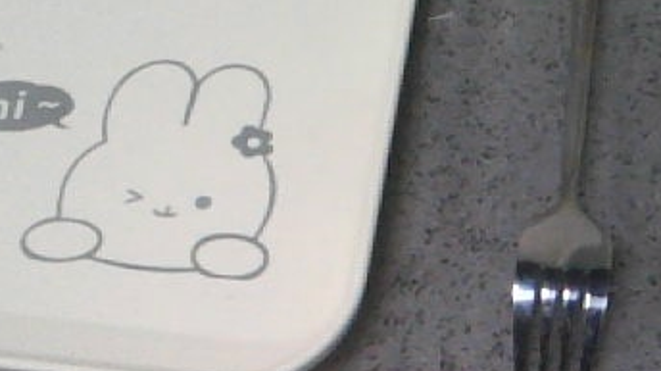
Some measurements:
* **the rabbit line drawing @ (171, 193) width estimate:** 5.7 cm
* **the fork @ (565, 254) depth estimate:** 24.6 cm
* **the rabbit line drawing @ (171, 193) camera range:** 26.6 cm
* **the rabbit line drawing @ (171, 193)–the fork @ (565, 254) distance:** 11.1 cm
